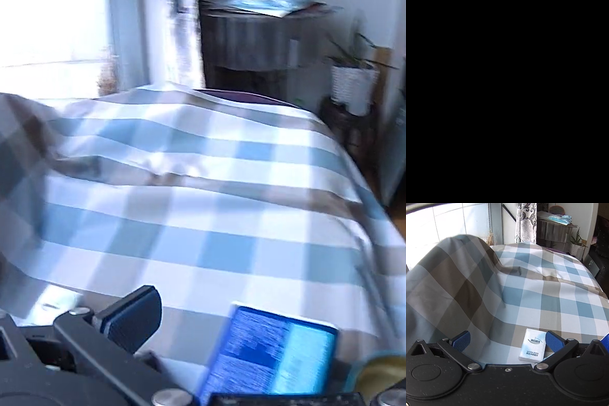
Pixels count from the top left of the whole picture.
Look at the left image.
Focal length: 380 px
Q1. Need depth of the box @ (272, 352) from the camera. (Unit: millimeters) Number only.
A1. 295

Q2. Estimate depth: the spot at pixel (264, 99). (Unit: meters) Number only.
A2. 0.834

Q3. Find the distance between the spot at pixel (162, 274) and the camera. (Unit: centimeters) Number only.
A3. 45.6

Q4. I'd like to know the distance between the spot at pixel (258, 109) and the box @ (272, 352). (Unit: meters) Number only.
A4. 0.563

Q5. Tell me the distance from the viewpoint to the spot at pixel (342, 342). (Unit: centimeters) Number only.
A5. 35.6

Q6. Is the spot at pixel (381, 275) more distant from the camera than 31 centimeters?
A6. Yes

